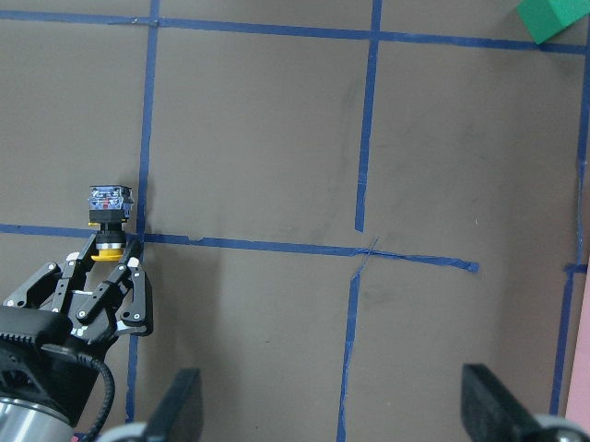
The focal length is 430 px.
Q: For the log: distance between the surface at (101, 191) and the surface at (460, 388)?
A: 442 millimeters
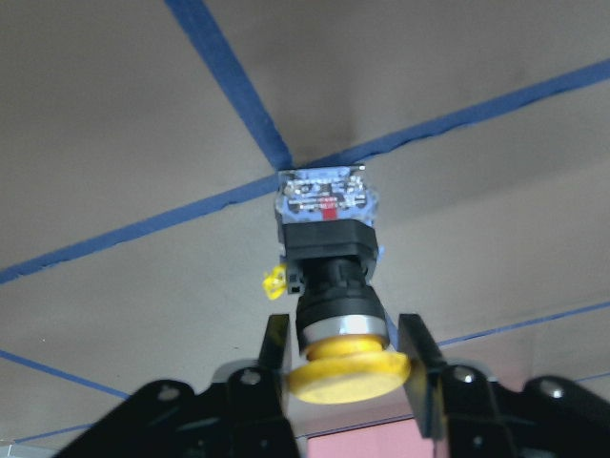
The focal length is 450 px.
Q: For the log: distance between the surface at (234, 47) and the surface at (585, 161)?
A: 182 millimeters
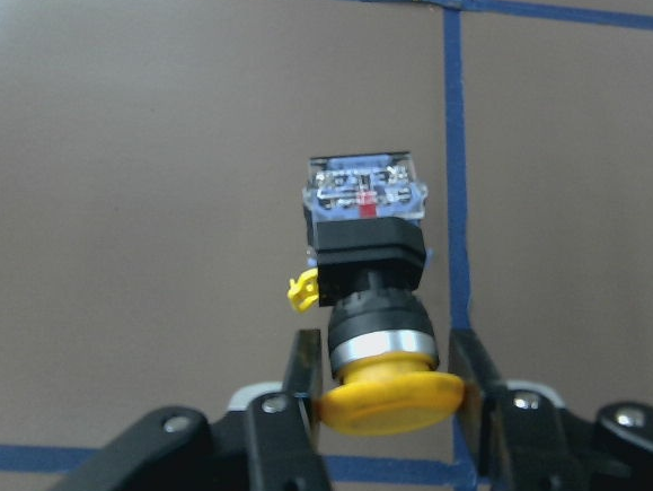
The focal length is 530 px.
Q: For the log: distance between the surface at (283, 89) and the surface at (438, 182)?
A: 95 millimeters
